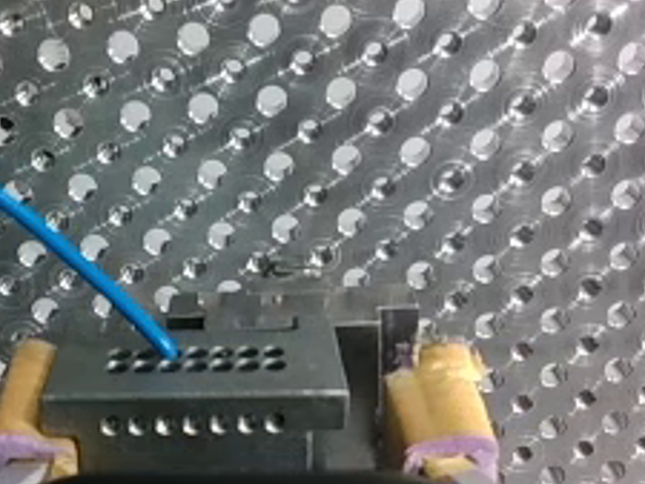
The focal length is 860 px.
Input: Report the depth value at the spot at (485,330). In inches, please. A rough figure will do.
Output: It's roughly 11 inches from the lens.
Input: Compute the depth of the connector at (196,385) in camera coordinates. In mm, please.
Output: Close to 128 millimetres.
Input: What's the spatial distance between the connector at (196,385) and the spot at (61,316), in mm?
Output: That's roughly 158 millimetres.
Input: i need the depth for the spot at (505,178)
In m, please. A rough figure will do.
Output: The depth is 0.26 metres.
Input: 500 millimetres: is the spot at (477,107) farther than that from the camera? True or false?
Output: false
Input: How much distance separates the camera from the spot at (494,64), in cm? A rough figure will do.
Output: About 25 centimetres from the camera.
